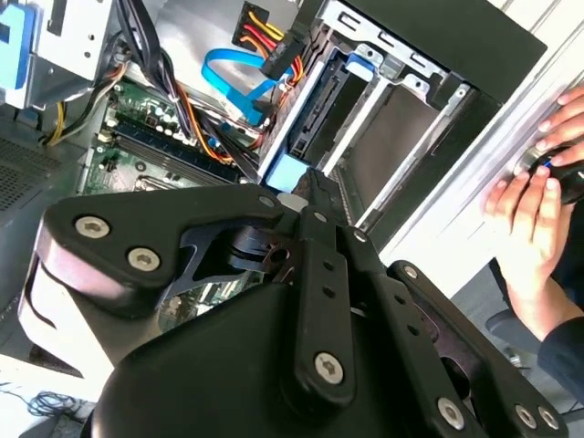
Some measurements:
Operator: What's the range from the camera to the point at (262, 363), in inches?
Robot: ~2.7 in.
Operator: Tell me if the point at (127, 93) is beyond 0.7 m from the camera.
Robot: No.
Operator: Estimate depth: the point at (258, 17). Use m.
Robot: ~0.200 m.
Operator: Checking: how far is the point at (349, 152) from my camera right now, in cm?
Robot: ~40.2 cm.
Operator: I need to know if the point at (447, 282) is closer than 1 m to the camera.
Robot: Yes.
